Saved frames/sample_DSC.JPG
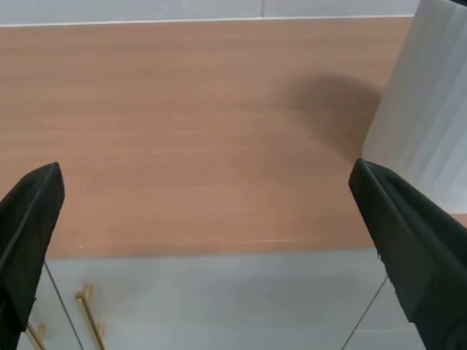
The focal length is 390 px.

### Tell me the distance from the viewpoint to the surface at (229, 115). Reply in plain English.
Looks like 57.3 cm.

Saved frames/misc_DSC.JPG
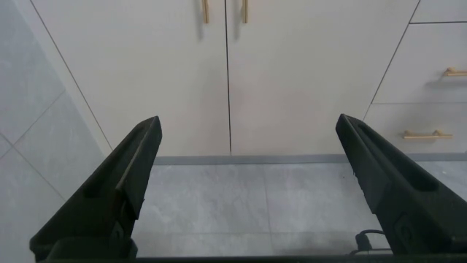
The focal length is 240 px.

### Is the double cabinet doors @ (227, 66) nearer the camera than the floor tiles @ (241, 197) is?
yes

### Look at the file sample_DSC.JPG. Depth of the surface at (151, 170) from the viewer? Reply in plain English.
Estimated at 46.7 cm.

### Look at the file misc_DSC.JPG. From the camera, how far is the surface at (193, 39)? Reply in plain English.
It's roughly 56.0 cm from the lens.

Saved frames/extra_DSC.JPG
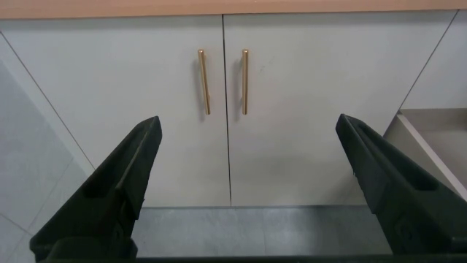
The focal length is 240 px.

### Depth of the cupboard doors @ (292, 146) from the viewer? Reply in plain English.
Depth: 66.5 cm.

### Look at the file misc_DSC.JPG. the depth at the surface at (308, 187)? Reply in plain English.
90.0 cm or so.

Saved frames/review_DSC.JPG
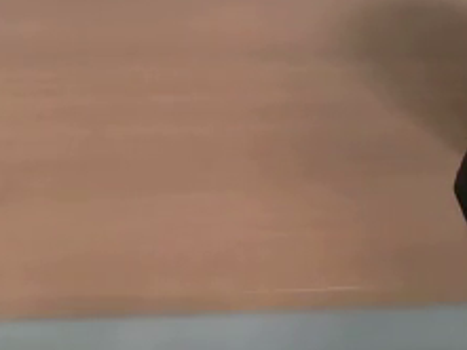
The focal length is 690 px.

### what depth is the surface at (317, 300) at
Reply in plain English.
Roughly 40.1 cm.

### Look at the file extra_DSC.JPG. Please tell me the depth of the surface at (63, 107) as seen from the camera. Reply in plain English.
It's 53.5 cm away.

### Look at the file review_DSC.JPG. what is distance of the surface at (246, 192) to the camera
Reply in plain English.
It's roughly 46.0 cm from the lens.

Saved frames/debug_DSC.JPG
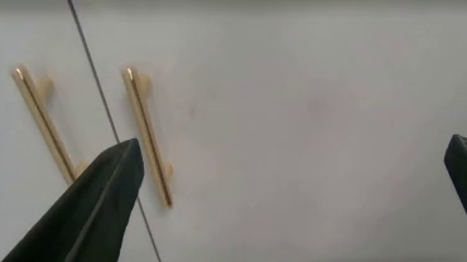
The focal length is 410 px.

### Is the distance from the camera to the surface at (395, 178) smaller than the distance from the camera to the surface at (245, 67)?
no

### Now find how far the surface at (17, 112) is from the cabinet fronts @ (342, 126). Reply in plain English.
roughly 27.7 cm

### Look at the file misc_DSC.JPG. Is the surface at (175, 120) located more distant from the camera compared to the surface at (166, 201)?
no

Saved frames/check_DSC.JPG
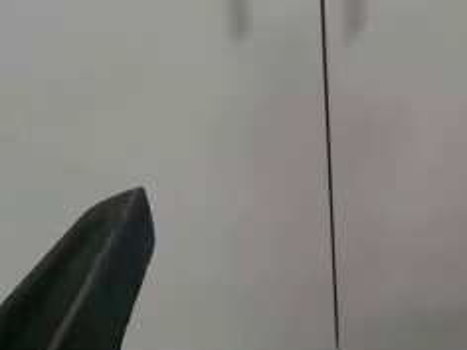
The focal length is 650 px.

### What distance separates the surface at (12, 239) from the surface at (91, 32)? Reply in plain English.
It comes to 25.0 cm.

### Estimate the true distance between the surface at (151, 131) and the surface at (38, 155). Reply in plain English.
approx 10.3 cm

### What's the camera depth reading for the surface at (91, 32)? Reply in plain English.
Looks like 50.7 cm.

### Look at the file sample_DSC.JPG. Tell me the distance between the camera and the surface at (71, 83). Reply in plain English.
Depth: 61.4 cm.

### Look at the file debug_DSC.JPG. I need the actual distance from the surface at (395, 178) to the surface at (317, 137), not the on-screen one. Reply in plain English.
It comes to 9.9 cm.

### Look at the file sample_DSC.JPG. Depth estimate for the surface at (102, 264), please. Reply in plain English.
About 37.4 cm.

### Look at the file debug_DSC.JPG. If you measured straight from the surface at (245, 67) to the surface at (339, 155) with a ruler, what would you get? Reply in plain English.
The distance is about 12.7 cm.

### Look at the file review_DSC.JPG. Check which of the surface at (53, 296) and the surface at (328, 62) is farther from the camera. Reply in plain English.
The surface at (328, 62) lies farther out.

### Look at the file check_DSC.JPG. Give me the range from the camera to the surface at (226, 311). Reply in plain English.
Depth: 70.9 cm.

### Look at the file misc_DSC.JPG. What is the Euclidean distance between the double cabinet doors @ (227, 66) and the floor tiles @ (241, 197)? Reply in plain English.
About 49.3 cm.

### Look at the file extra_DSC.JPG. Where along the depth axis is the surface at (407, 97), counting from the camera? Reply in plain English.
About 55.1 cm.

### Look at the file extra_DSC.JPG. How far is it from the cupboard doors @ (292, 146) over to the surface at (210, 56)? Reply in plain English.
Approximately 34.5 cm.

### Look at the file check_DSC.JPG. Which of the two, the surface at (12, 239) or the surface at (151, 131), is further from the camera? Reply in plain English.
Looks like the surface at (12, 239).

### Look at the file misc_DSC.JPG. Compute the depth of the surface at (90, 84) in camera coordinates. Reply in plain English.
The surface at (90, 84) sits about 63.3 cm away.

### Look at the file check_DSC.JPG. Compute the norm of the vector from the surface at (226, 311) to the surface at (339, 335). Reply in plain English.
roughly 13.5 cm

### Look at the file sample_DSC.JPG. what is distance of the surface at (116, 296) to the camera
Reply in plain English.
Roughly 45.6 cm.

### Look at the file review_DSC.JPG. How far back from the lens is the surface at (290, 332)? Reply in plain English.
43.9 cm or so.

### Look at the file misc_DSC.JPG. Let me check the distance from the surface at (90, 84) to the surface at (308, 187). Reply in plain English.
Looks like 79.7 cm.

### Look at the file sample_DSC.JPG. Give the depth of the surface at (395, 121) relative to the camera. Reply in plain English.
It's 44.1 cm away.

